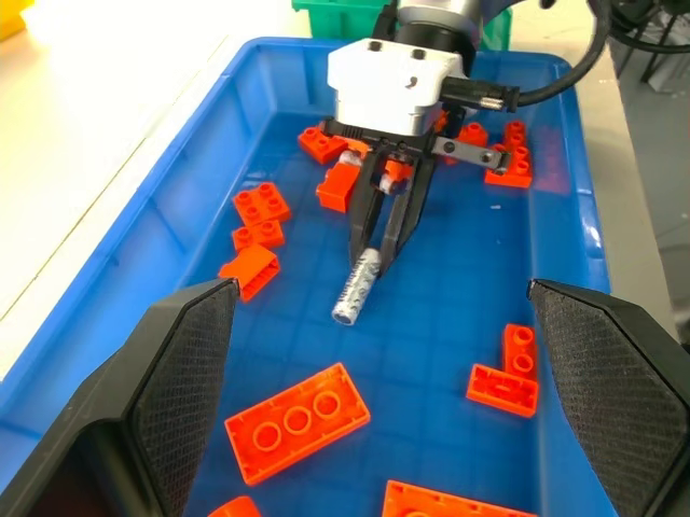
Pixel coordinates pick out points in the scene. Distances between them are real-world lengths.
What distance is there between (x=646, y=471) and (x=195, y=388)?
0.072 meters

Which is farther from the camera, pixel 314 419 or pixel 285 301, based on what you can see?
pixel 285 301

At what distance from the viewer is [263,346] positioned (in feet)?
0.746

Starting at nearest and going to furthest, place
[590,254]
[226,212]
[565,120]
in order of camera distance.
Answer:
[590,254] < [565,120] < [226,212]

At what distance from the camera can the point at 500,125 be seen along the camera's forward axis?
31.6 centimetres

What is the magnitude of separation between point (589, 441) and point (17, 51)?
1.972 feet

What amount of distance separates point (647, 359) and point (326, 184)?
232mm

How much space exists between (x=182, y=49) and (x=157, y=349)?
1.495ft

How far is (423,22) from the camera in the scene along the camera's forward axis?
213mm

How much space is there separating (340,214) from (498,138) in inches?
5.41

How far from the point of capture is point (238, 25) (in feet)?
1.499

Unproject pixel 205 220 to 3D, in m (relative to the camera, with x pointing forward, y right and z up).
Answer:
(0.270, -0.089, 0.027)

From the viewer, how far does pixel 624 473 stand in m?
0.067

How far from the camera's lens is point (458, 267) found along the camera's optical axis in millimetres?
251

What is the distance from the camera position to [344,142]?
1.007 feet

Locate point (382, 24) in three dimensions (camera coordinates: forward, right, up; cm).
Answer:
(23.0, 2.1, 13.0)

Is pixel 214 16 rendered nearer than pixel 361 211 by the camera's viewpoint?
No

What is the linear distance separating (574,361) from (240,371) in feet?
0.568

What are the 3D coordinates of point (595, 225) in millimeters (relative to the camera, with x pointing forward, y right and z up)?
(196, 117, 17)

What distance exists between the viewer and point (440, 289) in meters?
0.243

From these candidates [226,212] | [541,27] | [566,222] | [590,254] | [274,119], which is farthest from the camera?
[541,27]

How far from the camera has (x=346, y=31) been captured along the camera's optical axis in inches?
12.83

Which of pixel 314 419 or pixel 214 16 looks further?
pixel 214 16
